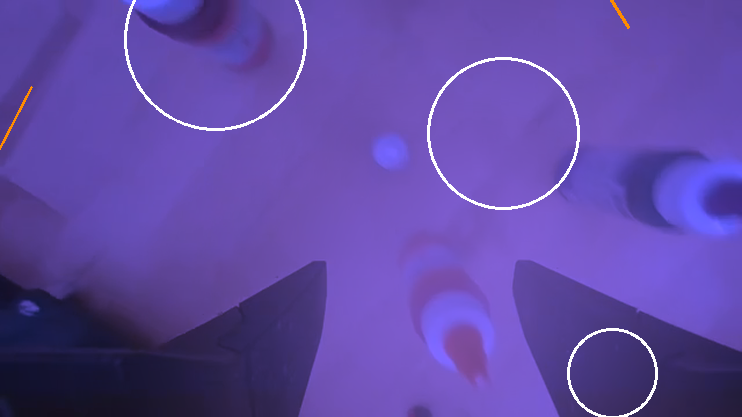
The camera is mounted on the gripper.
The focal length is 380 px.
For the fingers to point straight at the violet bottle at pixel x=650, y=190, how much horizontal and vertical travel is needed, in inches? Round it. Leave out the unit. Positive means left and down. -4, 0
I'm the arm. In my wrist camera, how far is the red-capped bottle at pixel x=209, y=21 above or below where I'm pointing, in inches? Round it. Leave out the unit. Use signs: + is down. -3
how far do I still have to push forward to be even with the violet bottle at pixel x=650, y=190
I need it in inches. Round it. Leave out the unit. 2
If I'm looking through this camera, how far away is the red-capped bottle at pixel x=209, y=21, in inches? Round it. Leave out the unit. 6
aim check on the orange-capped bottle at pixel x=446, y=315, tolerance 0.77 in no
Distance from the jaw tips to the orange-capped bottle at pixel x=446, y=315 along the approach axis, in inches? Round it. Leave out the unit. 1
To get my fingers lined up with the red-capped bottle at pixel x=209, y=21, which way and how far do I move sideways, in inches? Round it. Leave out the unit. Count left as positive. 3
